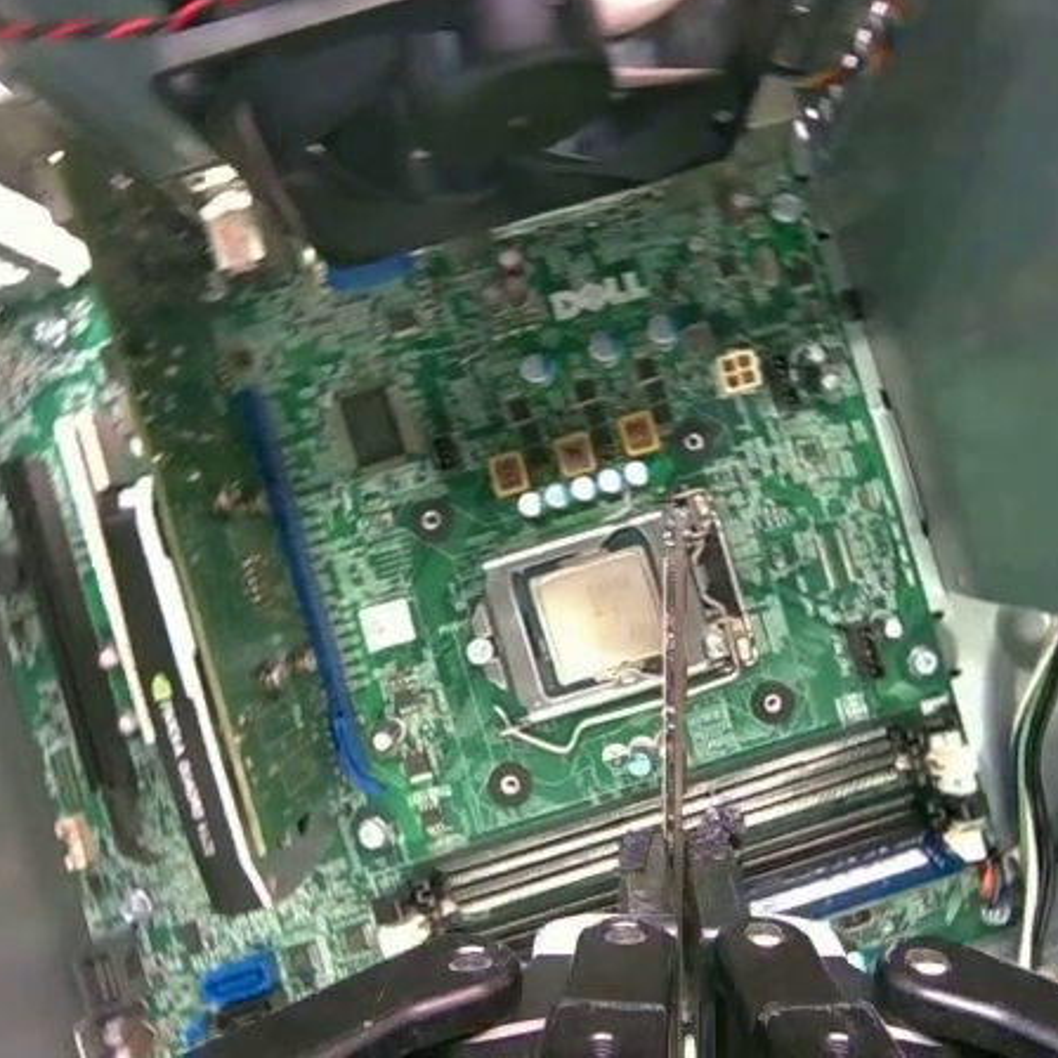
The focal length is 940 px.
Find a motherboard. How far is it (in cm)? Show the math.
Location: (319, 539)
Edge pixels: (6, 623), (896, 494)
Span in the image = √((896 − 6)² + (623 − 494)²) = 899 px
True span ≈ 24.6 cm
Distance = focal length × true span ÷ span in the image = 940 × 24.6 ÷ 899 = 25.7 cm
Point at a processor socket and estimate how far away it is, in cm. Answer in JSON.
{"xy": [570, 610], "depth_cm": 25.1}
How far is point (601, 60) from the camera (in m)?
0.15
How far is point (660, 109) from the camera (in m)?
0.19
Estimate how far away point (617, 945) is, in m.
0.11
